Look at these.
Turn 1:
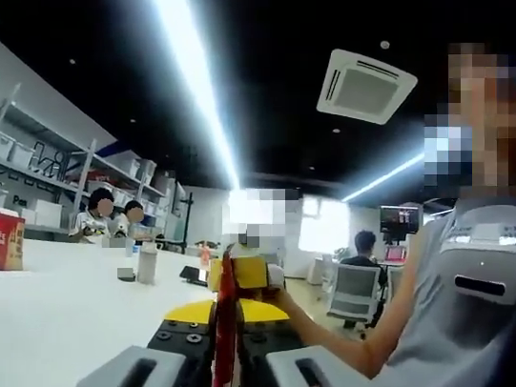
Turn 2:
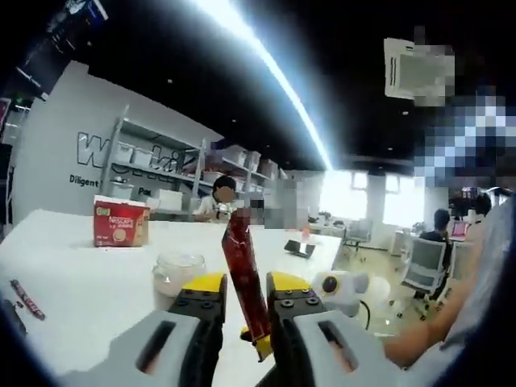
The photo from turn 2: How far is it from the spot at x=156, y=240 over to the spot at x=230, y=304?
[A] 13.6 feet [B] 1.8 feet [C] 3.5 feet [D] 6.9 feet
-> B
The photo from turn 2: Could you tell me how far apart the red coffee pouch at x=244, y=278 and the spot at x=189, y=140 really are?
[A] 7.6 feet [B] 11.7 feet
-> B
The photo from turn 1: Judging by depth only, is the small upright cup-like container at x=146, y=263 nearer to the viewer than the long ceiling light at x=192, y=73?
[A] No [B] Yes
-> B
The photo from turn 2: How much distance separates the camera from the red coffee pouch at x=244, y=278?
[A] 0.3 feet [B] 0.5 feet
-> A
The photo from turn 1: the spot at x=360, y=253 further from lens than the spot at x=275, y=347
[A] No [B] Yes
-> B
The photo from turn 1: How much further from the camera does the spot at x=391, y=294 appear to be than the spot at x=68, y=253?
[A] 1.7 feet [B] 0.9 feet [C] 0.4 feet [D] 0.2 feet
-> A
